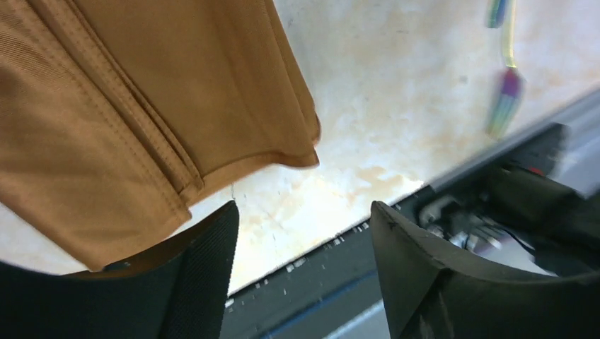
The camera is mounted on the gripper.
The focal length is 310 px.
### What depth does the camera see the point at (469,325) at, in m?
Somewhere near 0.061 meters.

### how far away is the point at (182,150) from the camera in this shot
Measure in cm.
17.1 centimeters.

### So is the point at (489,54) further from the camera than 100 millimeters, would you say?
yes

